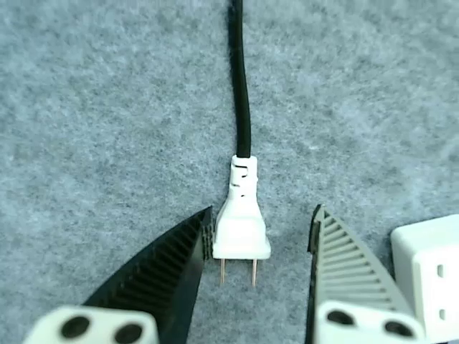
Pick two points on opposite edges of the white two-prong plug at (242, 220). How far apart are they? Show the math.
Real size ≈ 1.8 cm
Edges: (217, 219), (264, 221)
Size in the image = √((264 − 217)² + (221 − 219)²) = 47 px
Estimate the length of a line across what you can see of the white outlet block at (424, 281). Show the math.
Real size ≈ 4.1 cm
Edges: (424, 221), (424, 328)
Size in the image = 328 − 221 = 107 px
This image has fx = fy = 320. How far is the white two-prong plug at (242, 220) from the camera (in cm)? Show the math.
Distance from the camera = focal length × real size / size in the image = 320 × 1.8 / 47 = 12.3 cm
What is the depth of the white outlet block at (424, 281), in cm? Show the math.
Distance from the camera = focal length × real size / size in the image = 320 × 4.1 / 107 = 12.3 cm
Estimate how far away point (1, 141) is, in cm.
11.9
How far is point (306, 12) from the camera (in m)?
0.106
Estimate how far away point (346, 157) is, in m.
0.123
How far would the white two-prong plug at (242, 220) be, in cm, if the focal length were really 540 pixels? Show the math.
Distance from the camera = focal length × real size / size in the image = 540 × 1.8 / 47 = 20.7 cm
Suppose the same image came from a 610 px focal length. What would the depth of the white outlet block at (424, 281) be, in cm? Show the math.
Distance from the camera = focal length × real size / size in the image = 610 × 4.1 / 107 = 23.4 cm
